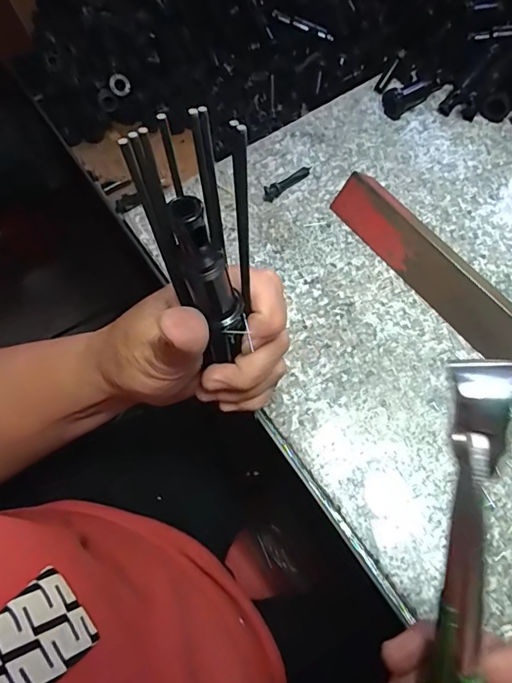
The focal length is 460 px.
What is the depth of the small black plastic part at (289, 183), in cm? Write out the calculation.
Endpoints: (263, 199), (310, 166)
Physical size ≈ 4.9 cm
Size in the image = √((310 − 263)² + (199 − 166)²) = 57 px
Distance from the camera = focal length × physical size ÷ size in the image = 460 × 4.9 ÷ 57 = 39.5 cm
